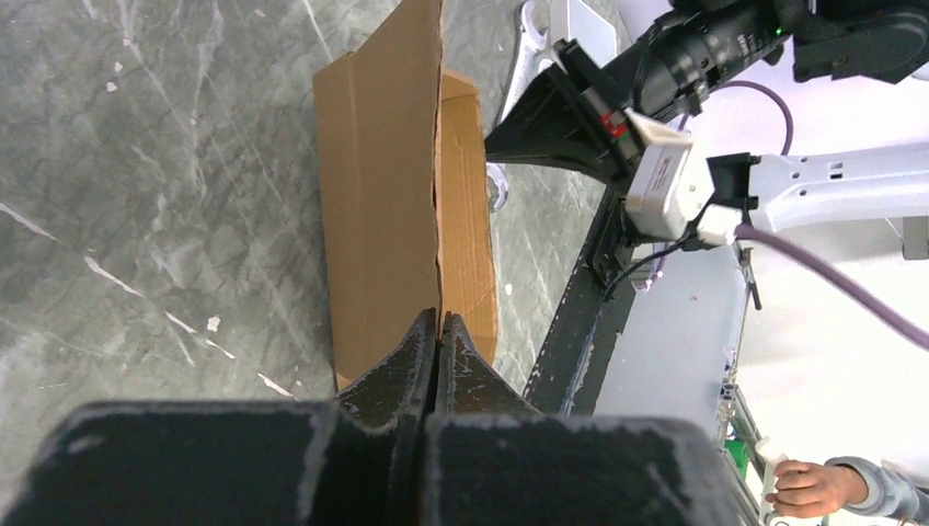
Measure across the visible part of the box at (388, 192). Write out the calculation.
Physical size ~ 10.4 cm
Opposite edges: (321, 198), (487, 185)
Size in pixels = sqrt((487 - 321)**2 + (198 - 185)**2) = 167 px
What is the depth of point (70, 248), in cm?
20.6
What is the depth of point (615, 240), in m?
0.547
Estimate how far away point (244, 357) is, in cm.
25.7
